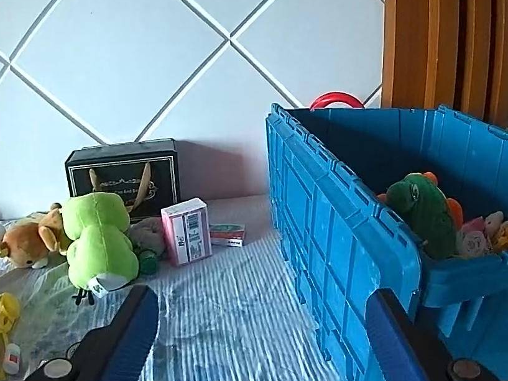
<question>To push the blue plastic crate at (341, 246) off the nearer of the photo's left and right edges, which side of it do I poke, left or right?</question>
<answer>left</answer>
<question>If a push sent the green dinosaur sliding toward the green plush frog, which direction would it head from the camera's viewpoint, right or left?</question>
<answer>left</answer>
<question>If the green plush frog is dragged toward the green dinosaur, which side of the green plush frog leads, right or left?</question>
<answer>right</answer>
